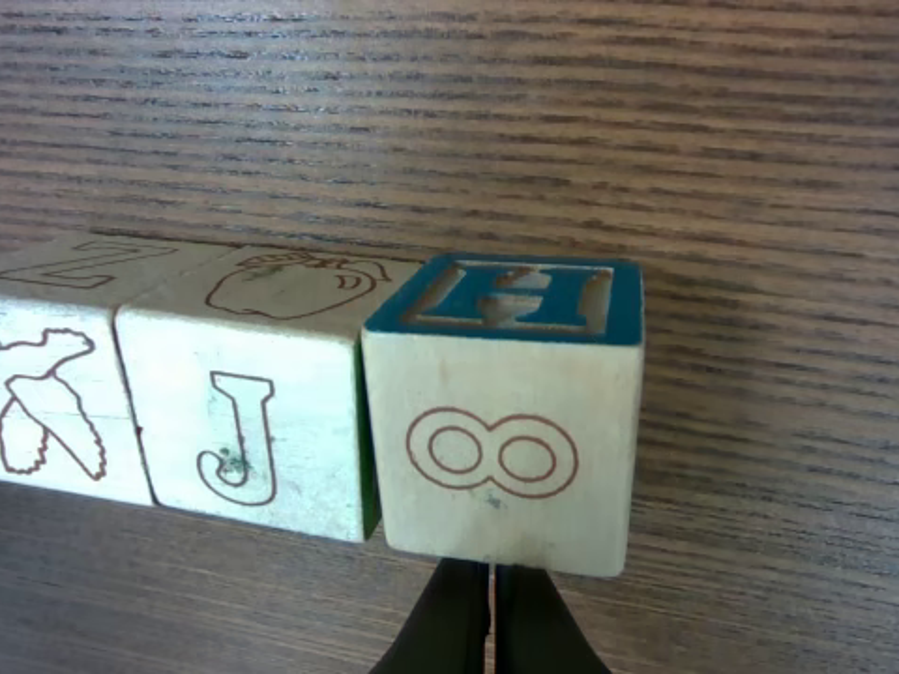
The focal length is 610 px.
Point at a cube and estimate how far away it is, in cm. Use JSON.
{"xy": [502, 343], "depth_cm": 6.2}
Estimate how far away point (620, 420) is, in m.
0.064
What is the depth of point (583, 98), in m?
0.078
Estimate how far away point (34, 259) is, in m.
0.086
